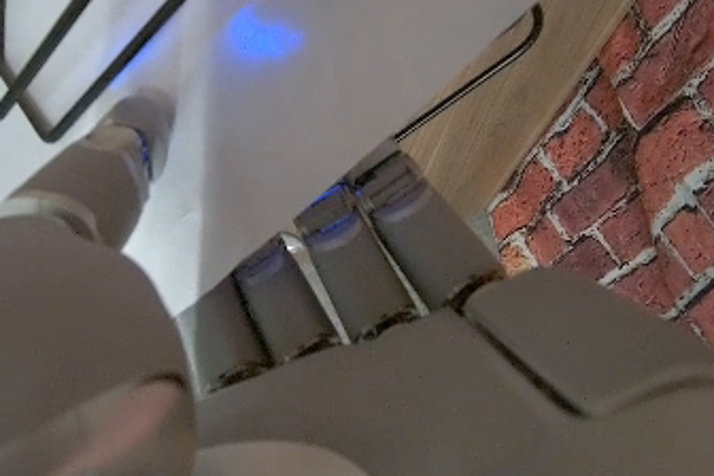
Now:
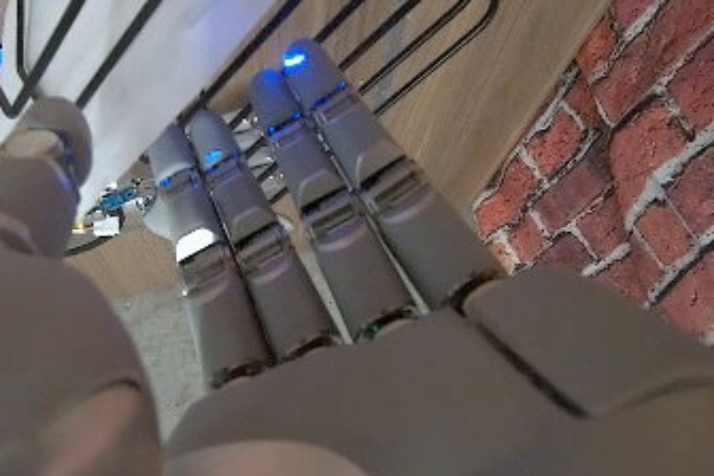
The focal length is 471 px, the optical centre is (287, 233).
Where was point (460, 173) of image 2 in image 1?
[475, 175]
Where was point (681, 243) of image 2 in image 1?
[713, 251]
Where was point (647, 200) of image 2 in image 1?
[676, 206]
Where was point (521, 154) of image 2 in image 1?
[539, 155]
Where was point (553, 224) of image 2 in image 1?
[573, 227]
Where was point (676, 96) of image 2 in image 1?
[709, 98]
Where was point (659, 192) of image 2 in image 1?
[690, 198]
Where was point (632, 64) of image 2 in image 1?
[659, 64]
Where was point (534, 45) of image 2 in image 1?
[554, 46]
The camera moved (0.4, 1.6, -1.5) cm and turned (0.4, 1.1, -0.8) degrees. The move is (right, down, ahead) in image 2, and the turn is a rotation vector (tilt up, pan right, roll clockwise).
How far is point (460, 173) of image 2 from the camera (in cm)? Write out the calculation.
Match in image 1: (475, 175)
Lens distortion: small
Without the rotation = (475, 175) rotated by (-0.4, -1.1, 0.8) degrees = (465, 181)
Disparity in y = 181 - 173 = 8 px, too small to triangulate
Depth ~ 76.7 cm
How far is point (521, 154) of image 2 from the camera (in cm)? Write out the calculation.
Match in image 1: (539, 155)
Lens distortion: small
Without the rotation = (539, 155) rotated by (-0.4, -1.1, 0.8) degrees = (528, 163)
Disparity in y = 163 - 154 = 9 px, too small to triangulate
Depth ~ 76.1 cm
